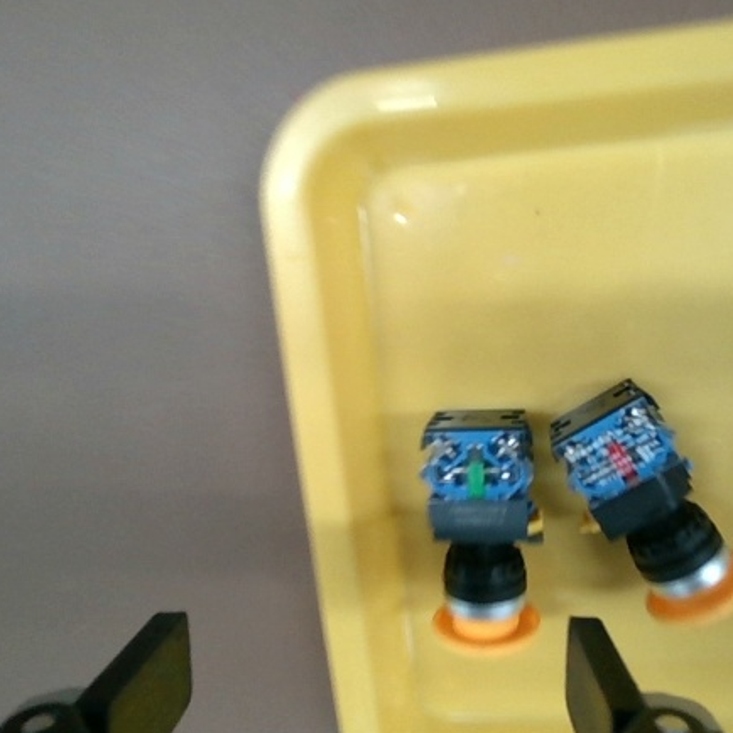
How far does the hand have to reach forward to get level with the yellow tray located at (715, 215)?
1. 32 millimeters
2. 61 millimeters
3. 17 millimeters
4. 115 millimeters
2

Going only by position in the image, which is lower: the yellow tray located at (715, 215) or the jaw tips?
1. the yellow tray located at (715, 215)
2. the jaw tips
2

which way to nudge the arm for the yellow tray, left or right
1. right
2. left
1

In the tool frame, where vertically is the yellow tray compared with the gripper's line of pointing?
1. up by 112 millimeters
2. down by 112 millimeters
1

